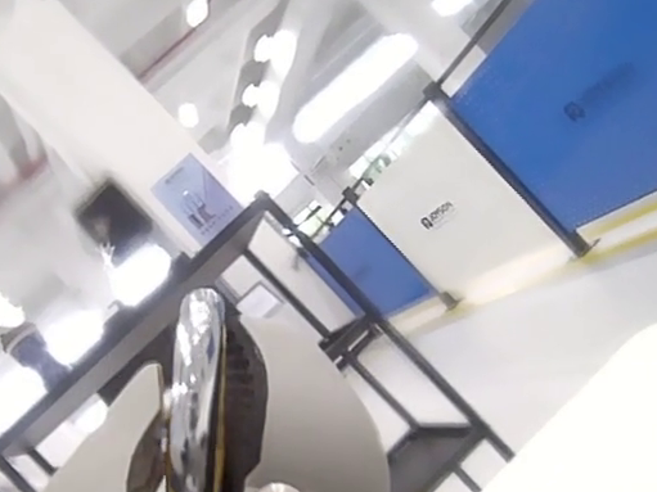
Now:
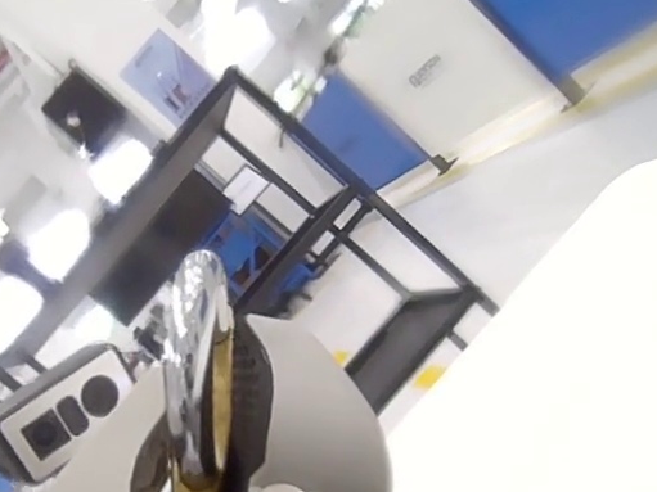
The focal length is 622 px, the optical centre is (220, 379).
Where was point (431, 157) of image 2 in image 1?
[439, 293]
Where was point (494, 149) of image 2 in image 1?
[501, 291]
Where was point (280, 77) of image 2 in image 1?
[299, 207]
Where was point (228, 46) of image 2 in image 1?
[251, 175]
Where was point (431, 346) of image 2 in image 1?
[438, 478]
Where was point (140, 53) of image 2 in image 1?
[171, 172]
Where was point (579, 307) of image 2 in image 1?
[604, 458]
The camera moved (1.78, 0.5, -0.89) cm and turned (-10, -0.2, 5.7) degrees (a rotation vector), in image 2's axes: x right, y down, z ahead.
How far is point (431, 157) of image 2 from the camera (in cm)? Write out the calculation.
In image 1: (439, 293)
Lens distortion: small
With the camera's turn undone = (439, 293) rotated by (10, 0.2, -5.7) degrees = (436, 156)
Disparity in x = 436 - 431 = 5 px, too small to triangulate
Estimated depth ≈ 410.3 cm
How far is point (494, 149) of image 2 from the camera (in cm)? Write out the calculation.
In image 1: (501, 291)
Lens distortion: small
With the camera's turn undone = (501, 291) rotated by (10, 0.2, -5.7) degrees = (500, 147)
Disparity in x = 500 - 494 = 6 px, too small to triangulate
Estimated depth ≈ 364.1 cm
